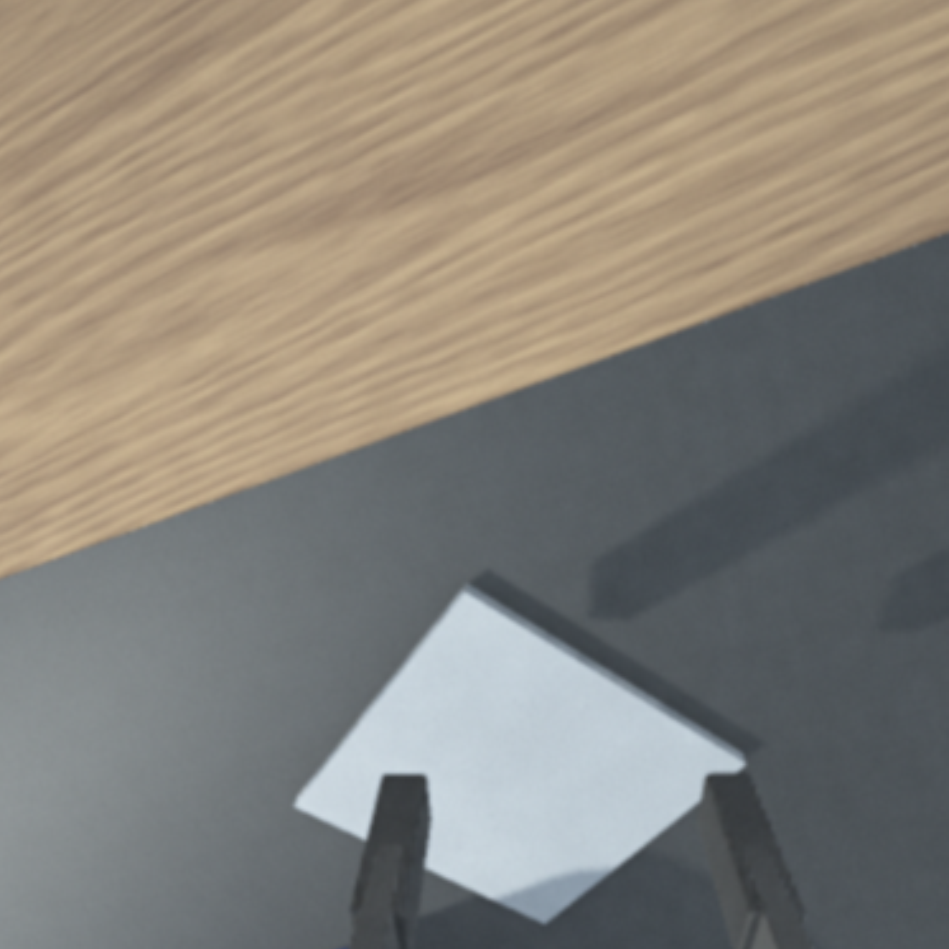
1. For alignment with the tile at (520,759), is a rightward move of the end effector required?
nope
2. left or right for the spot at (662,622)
I'd say right.
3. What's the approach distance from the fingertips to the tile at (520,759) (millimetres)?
Close to 29mm.
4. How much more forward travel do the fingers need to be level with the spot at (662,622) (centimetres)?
About 3.3cm along the axis.
